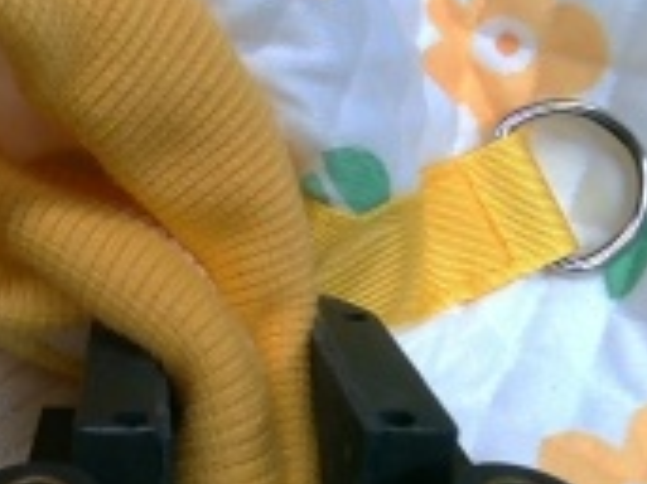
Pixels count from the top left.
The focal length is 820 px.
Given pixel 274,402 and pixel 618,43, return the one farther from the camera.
pixel 618,43
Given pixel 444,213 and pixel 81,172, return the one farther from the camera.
pixel 444,213
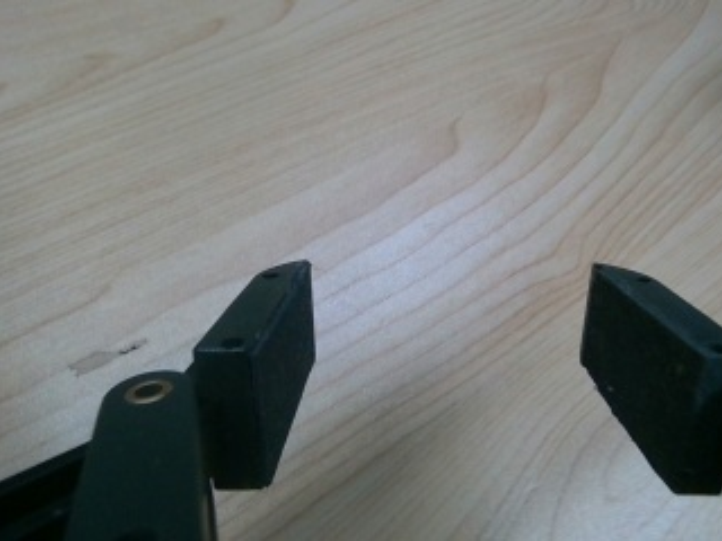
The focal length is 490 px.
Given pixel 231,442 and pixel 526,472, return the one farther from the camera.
pixel 526,472
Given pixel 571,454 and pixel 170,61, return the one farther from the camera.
pixel 170,61
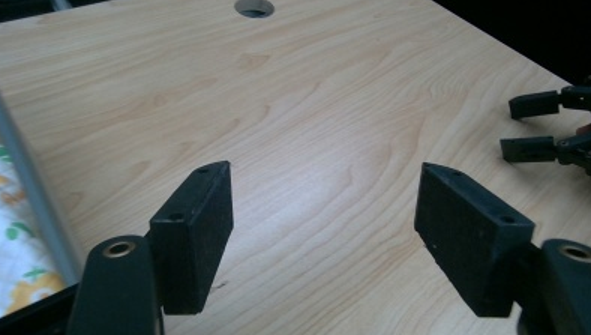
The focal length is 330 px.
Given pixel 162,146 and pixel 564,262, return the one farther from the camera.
pixel 162,146
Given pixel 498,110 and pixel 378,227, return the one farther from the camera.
pixel 498,110
